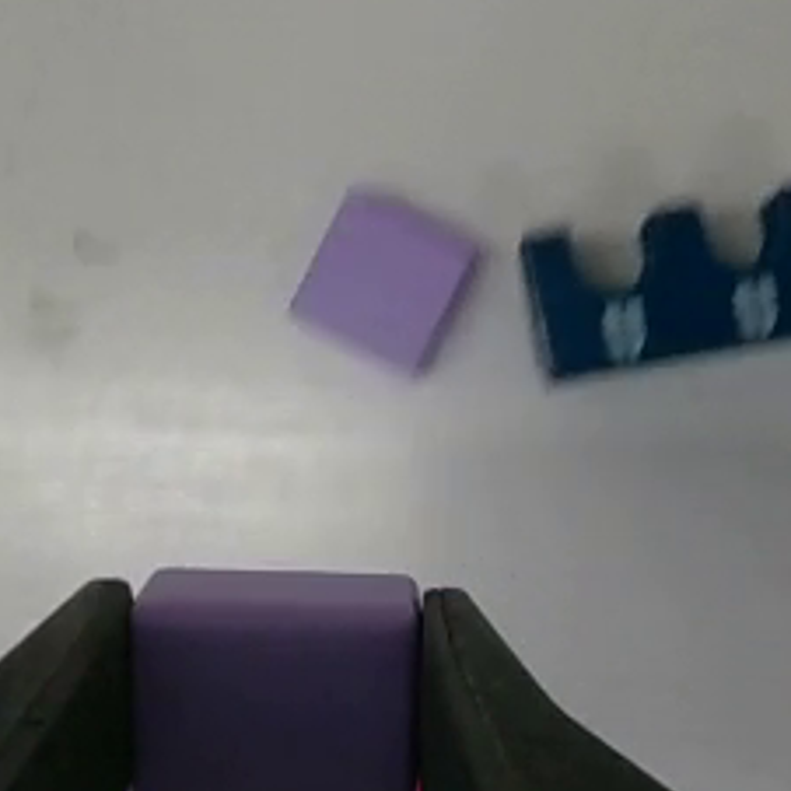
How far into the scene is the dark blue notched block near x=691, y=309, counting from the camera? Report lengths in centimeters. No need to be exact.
About 28 centimeters
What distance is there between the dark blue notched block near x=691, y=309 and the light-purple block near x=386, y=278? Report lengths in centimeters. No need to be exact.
About 6 centimeters
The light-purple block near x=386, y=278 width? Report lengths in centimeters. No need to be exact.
About 3 centimeters
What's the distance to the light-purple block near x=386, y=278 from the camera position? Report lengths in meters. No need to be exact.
About 0.29 meters
